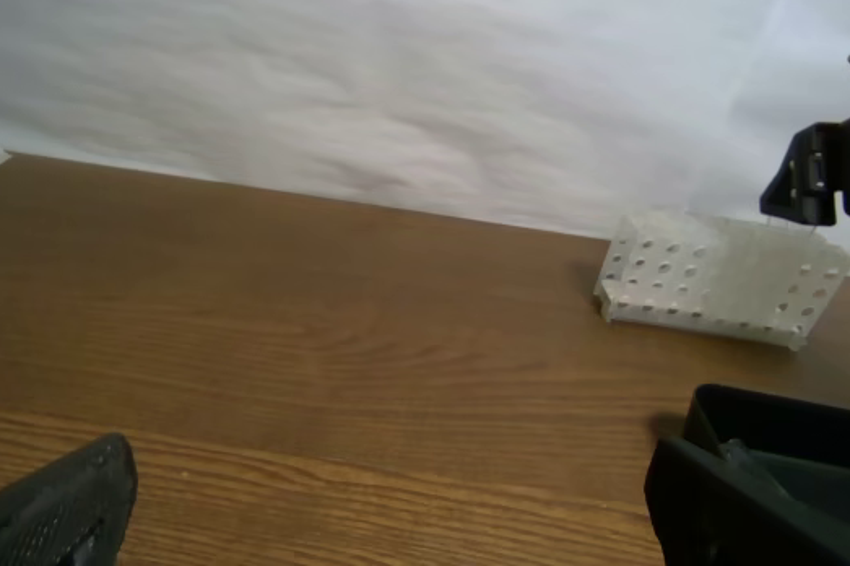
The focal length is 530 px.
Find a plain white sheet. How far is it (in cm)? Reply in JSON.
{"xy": [530, 103], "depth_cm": 56.8}
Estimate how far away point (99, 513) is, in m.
0.088
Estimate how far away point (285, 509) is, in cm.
27.7
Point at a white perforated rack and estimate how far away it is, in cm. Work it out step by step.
Pixel: (702, 274)
Endpoints: (716, 332), (733, 219)
Size in pixels = √((733 - 716)² + (332 - 219)²) = 114 px
Actual size ≈ 10.1 cm
Depth = focal length · actual size / size in pixels = 530 · 10.1 / 114 = 47.0 cm
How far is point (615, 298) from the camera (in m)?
0.471
